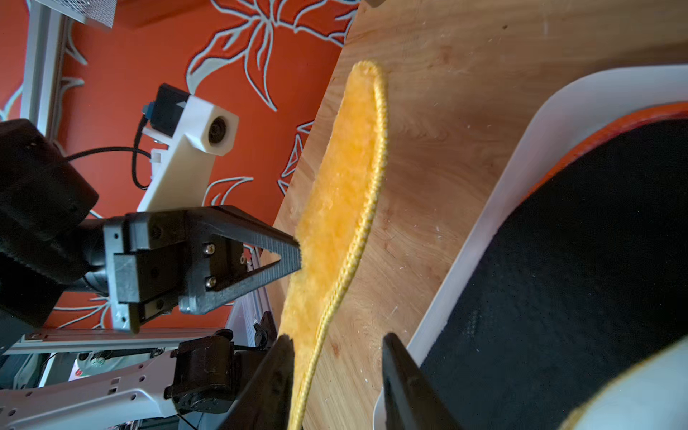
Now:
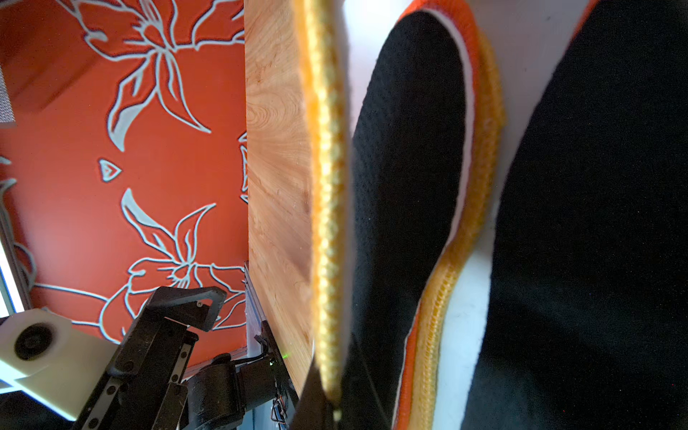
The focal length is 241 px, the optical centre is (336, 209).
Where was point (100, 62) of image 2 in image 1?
[208, 7]
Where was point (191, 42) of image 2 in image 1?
[293, 24]
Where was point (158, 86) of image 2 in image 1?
[248, 50]
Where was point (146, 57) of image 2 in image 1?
[249, 20]
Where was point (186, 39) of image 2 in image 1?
[290, 19]
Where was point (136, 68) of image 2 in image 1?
[236, 26]
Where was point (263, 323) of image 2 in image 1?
[266, 313]
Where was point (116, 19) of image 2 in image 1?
out of view
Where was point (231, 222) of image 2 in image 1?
[259, 201]
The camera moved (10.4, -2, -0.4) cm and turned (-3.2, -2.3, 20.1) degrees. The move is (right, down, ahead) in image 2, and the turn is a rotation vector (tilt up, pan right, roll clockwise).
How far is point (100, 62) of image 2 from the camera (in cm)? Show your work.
Match in image 1: (208, 7)
Lens distortion: small, but non-square pixels can throw off triangulation
Estimated depth ≈ 43.9 cm
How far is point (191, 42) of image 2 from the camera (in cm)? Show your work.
Match in image 1: (293, 24)
Lens distortion: small, but non-square pixels can throw off triangulation
Estimated depth ≈ 49.9 cm
